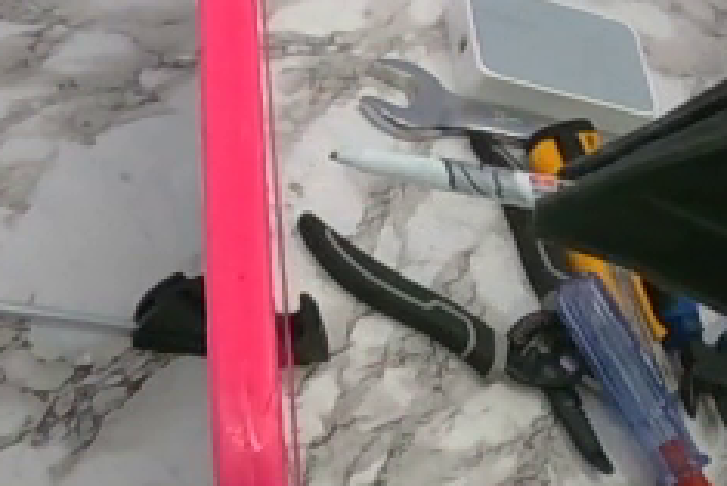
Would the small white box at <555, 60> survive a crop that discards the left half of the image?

yes

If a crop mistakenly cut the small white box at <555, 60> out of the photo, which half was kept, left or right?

left

